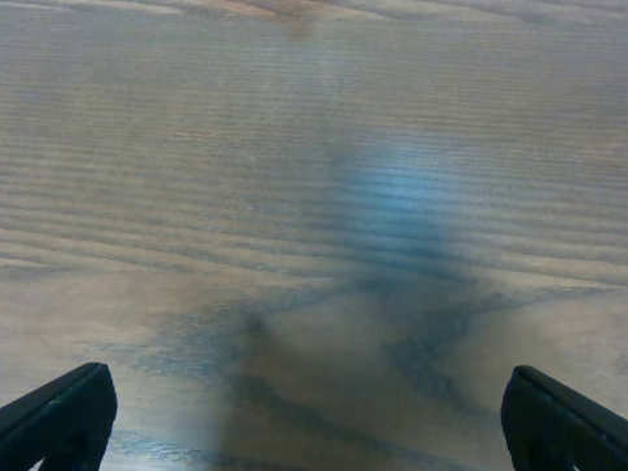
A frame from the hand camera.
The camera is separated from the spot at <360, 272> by 0.20 metres.
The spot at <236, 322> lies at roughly 0.19 metres from the camera.
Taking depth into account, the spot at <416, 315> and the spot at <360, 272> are 0.03 metres apart.
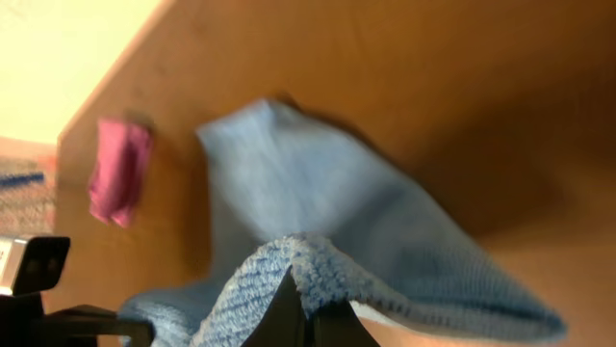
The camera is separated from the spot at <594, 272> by 0.14 metres.
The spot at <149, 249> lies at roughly 0.43 metres from the camera.
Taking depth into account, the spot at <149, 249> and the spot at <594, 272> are 0.46 metres apart.
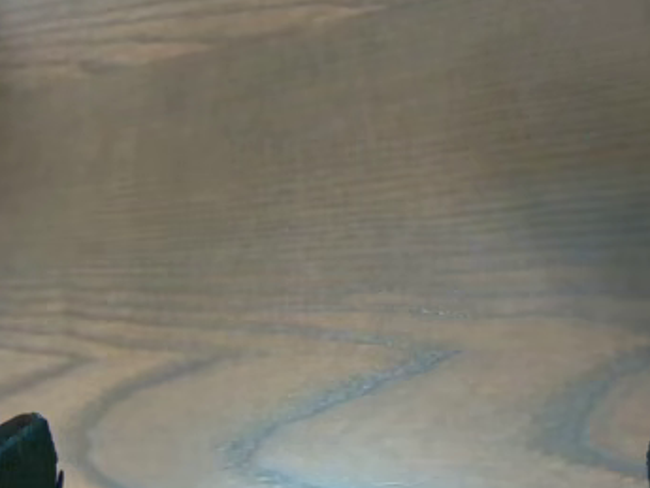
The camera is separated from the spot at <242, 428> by 0.29 metres.
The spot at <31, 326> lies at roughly 0.35 metres from the camera.
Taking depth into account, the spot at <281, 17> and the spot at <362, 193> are 0.12 metres apart.
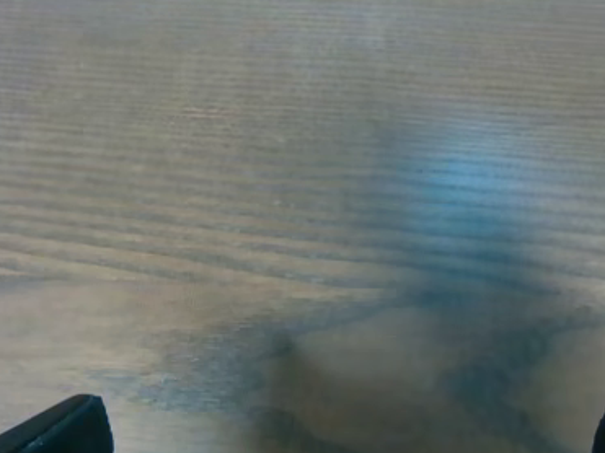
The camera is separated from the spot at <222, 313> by 0.20 metres.
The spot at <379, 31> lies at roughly 0.25 metres from the camera.
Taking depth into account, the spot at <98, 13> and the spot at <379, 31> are 0.14 metres apart.
